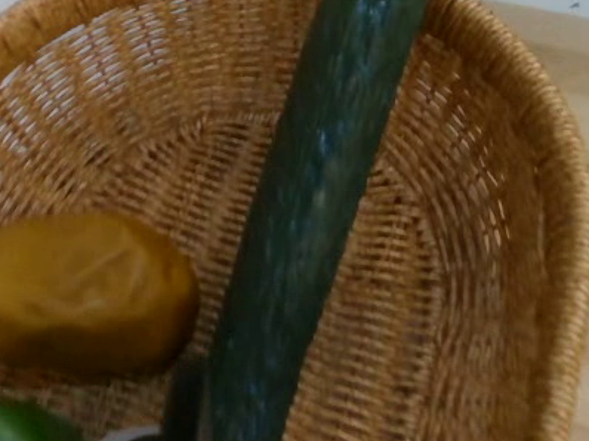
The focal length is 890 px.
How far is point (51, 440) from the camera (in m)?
0.28
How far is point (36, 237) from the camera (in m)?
0.33
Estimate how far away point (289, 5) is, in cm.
39.0
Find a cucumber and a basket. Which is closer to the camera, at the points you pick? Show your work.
Cucumber: at (318, 184), depth ≈ 31.6 cm
Basket: at (61, 62), depth ≈ 39.4 cm
Depths: 31.6 < 39.4
Closer to the camera: cucumber
